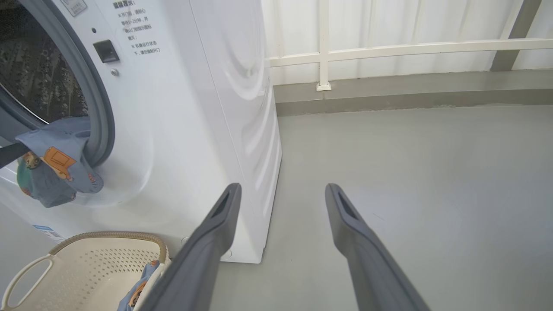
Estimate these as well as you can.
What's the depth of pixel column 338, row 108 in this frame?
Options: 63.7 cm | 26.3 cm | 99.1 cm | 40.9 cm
99.1 cm

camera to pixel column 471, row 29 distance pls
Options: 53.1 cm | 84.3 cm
84.3 cm

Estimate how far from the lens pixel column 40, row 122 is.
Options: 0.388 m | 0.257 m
0.388 m

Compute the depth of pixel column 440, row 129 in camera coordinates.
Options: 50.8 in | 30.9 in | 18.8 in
30.9 in

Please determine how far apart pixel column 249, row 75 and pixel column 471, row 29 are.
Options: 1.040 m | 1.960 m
1.040 m

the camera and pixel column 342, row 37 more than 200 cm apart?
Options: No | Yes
No

